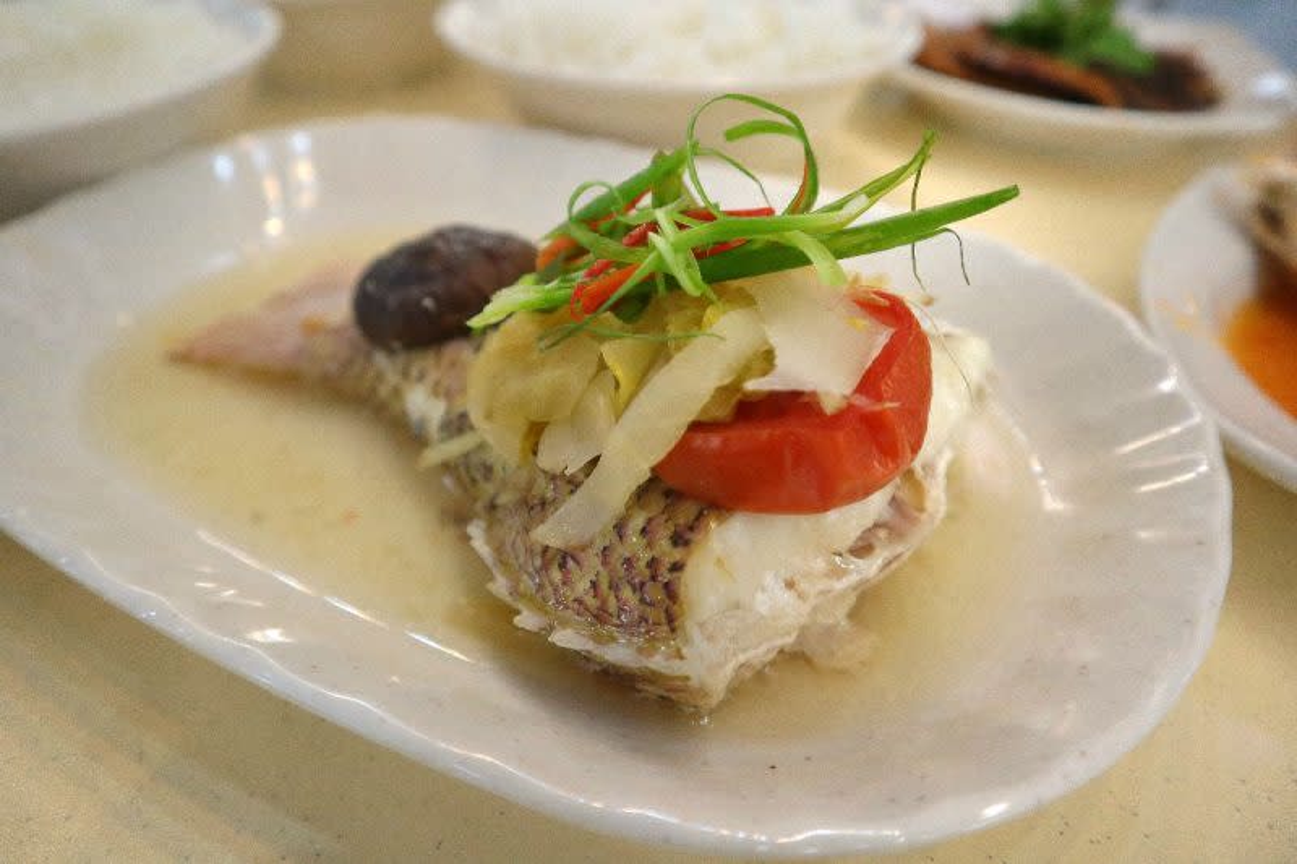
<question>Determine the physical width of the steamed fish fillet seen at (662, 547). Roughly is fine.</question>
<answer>93 mm.</answer>
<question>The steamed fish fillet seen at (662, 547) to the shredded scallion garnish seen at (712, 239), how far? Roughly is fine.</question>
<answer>57 mm.</answer>
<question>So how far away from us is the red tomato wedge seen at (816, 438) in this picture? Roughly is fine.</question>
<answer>210 mm.</answer>
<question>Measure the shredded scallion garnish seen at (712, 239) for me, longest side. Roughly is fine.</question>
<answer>105 mm.</answer>
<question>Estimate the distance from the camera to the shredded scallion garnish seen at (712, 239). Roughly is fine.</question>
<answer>220 mm.</answer>
